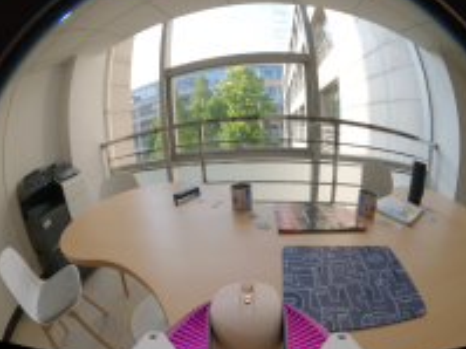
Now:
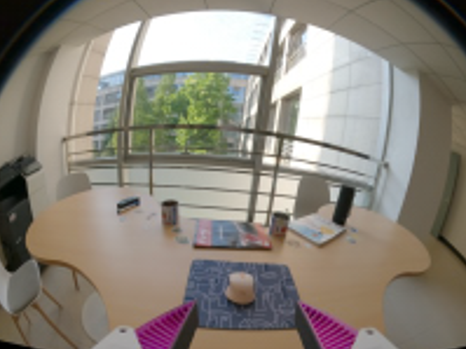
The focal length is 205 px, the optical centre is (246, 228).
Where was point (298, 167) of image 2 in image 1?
[358, 154]
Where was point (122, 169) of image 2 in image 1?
[172, 169]
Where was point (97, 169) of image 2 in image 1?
[143, 172]
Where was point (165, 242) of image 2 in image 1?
[240, 230]
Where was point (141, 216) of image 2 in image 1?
[205, 206]
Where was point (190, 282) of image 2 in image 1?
[287, 273]
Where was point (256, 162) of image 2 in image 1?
[313, 151]
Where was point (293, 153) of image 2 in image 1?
[351, 139]
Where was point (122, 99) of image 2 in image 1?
[161, 99]
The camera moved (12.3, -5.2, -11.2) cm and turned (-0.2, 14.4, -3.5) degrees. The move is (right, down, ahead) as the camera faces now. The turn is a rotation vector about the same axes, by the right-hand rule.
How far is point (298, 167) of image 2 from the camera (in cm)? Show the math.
Match in image 1: (358, 154)
Lens distortion: too large to triangulate
Depth by eye ≈ 211.0 cm
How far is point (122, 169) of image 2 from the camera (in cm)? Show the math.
Match in image 1: (172, 169)
Lens distortion: too large to triangulate
Depth by eye ≈ 195.2 cm
